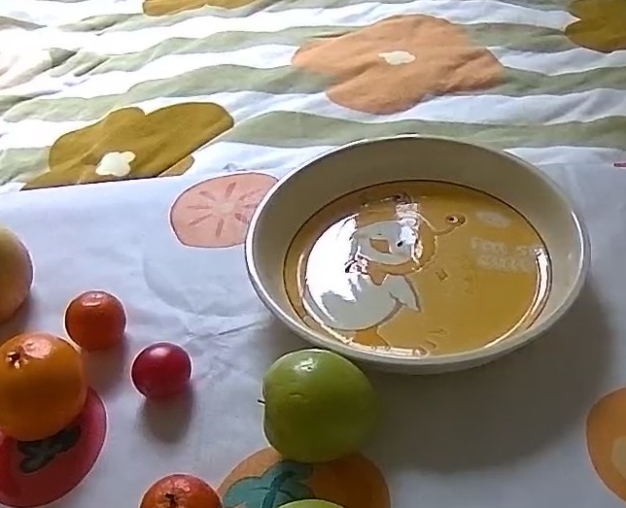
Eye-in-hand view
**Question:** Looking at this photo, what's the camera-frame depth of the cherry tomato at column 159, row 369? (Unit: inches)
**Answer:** approx. 15.1in

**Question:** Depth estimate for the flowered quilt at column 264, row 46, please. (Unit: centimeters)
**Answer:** approx. 107.4cm

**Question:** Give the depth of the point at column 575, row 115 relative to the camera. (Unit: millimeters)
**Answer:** approx. 877mm

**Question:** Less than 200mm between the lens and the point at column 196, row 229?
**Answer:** no

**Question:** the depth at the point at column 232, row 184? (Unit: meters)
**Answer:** approx. 0.533m

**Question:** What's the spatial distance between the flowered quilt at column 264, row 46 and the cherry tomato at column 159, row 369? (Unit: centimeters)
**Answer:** approx. 78.8cm

